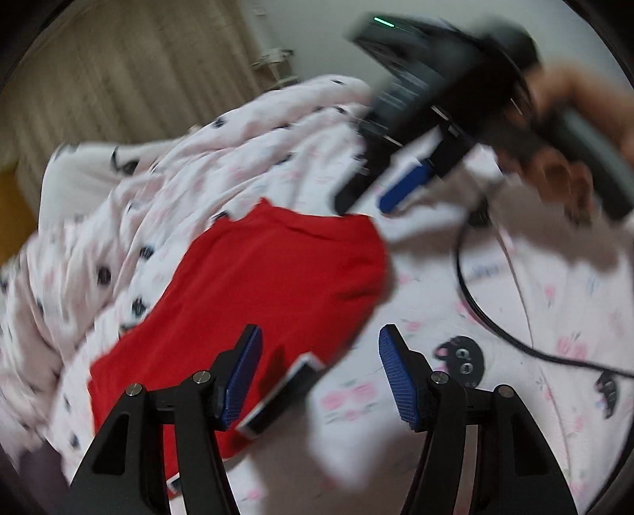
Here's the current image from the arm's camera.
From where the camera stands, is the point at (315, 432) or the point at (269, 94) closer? The point at (315, 432).
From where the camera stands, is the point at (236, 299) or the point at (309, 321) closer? The point at (309, 321).
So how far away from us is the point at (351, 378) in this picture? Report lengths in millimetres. ~123 millimeters.
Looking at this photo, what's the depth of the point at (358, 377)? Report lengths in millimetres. ~122 millimeters.
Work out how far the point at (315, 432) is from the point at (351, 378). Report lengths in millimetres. ~37 millimeters.
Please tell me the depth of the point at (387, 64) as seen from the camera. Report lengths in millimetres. ~129 millimeters.
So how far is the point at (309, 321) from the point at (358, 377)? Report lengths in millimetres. ~46 millimeters.
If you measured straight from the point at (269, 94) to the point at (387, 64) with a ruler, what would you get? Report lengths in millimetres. ~404 millimeters.
